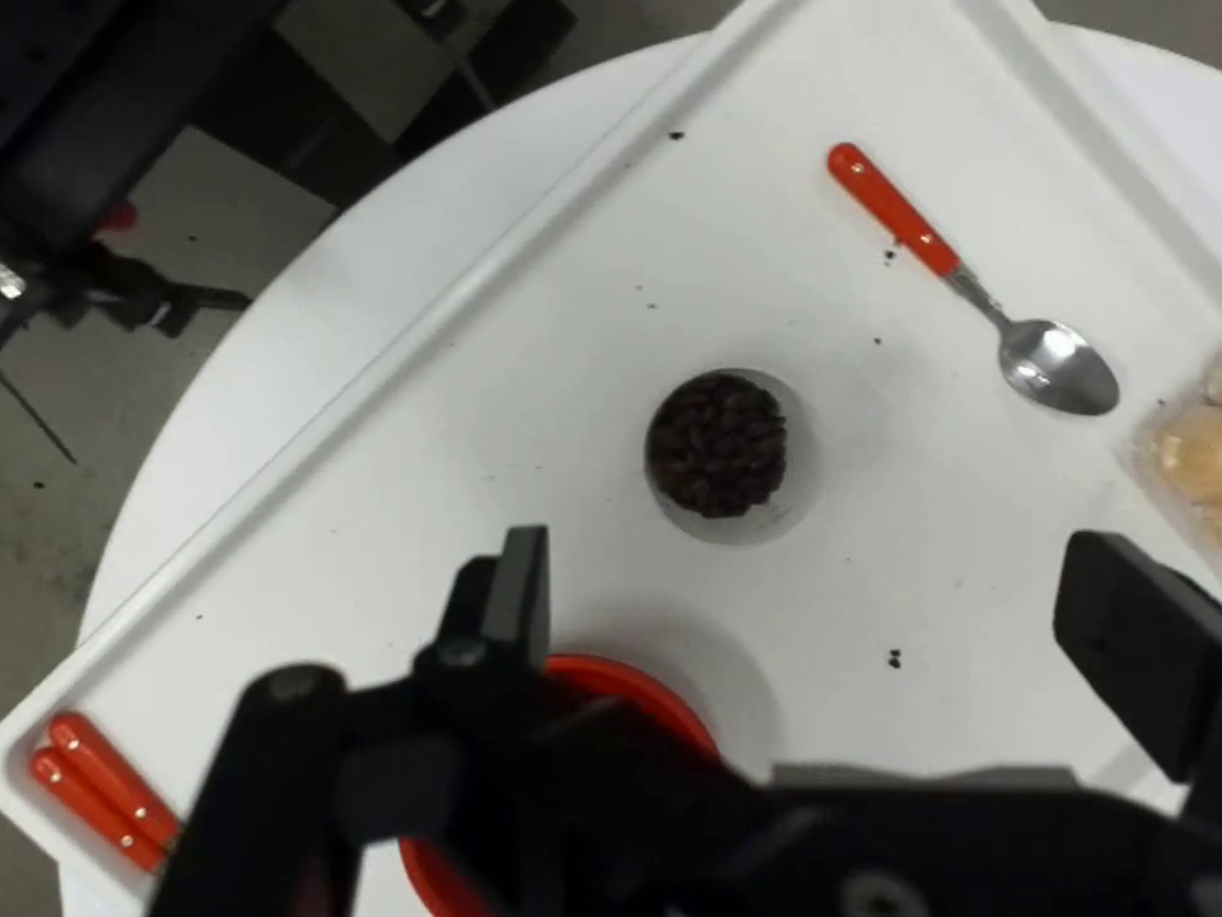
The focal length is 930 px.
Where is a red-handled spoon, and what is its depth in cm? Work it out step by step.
Location: (1057, 371)
Edges: (867, 210), (1106, 412)
Apparent size = √((1106 − 867)² + (412 − 210)²) = 313 px
True size ≈ 16.4 cm
Distance from the camera = focal length × true size ÷ apparent size = 930 × 16.4 ÷ 313 = 48.7 cm
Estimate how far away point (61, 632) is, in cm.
142.3
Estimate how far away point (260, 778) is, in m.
0.09
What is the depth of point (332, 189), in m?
0.84
